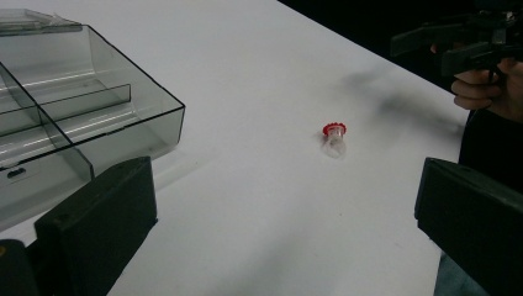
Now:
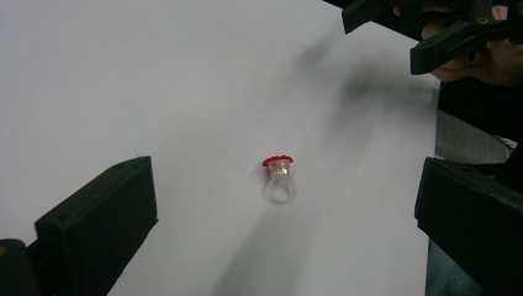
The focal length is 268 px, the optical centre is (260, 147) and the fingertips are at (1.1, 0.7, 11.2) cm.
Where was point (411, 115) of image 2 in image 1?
[438, 136]
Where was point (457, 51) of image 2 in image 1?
[478, 60]
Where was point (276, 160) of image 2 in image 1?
[335, 126]
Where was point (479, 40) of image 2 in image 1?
[495, 55]
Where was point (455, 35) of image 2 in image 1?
[477, 48]
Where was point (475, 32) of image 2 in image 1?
[492, 49]
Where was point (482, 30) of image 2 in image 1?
[498, 48]
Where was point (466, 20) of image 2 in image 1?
[486, 40]
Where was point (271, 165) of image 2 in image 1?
[330, 129]
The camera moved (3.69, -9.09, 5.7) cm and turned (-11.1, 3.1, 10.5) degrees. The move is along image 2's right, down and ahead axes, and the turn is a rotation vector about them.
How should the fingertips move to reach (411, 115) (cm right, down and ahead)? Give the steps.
Match in image 1: (438, 136)
Lens distortion: small
Corrected for the turn = (438, 136) rotated by (11.1, -3.1, -10.5) degrees = (414, 53)
Shift in y = 53 - 115 = -62 px
Pixels from centre = 53 - 147 = -94 px
Depth = (focal length · move down - pixels from centre · move ahead) / shift = (268 · (-9.09) - (-94) · 5.7) / (-62) = (-2436.12 - (-535.8)) / (-62) = -1900.32 / (-62) = 30.7 cm
Right of the camera ≈ 17.5 cm
Down from the camera ≈ -3.7 cm
From the fingertips = (right, down, depth) - fingertips = (17.5, -3.7, 30.7) - (1.1, 0.7, 11.2) = (16.4, -4.4, 19.5) cm
Between the fingers? no
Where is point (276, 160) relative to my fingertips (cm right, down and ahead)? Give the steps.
Match in image 1: (335, 126)
Lens distortion: small
Corrected for the turn = (335, 126) rotated by (11.1, -3.1, -10.5) degrees = (312, 61)
Shift in y = 61 - 160 = -99 px
Pixels from centre = 61 - 147 = -86 px
Depth = (focal length · move down - pixels from centre · move ahead) / shift = (268 · (-9.09) - (-86) · 5.7) / (-99) = (-2436.12 - (-490.2)) / (-99) = -1945.92 / (-99) = 19.7 cm
Right of the camera = (x - centre x) · depth / focal length = (276 - 260) · 19.7 / 268 = 1.2 cm
Down from the camera = (y - centre y) · depth / focal length = (160 - 147) · 19.7 / 268 = 1.0 cm
From the fingertips = (right, down, depth) - fingertips = (1.2, 1.0, 19.7) - (1.1, 0.7, 11.2) = (0.1, 0.3, 8.5) cm
Between the fingers? no
